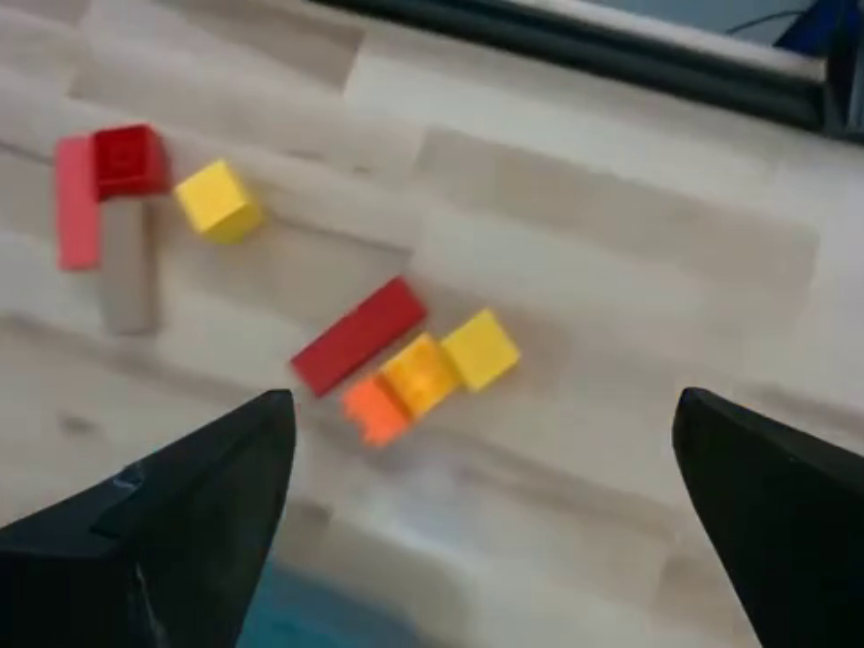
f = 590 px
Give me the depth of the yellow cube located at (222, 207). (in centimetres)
The camera is 30.5cm from the yellow cube located at (222, 207).
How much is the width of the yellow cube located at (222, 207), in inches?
The yellow cube located at (222, 207): about 1.3in.
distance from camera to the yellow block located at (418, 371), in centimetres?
Roughly 29.8cm.
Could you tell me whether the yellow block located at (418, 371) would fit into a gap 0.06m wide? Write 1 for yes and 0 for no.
1
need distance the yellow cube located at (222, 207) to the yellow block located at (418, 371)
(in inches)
Around 5.3in.
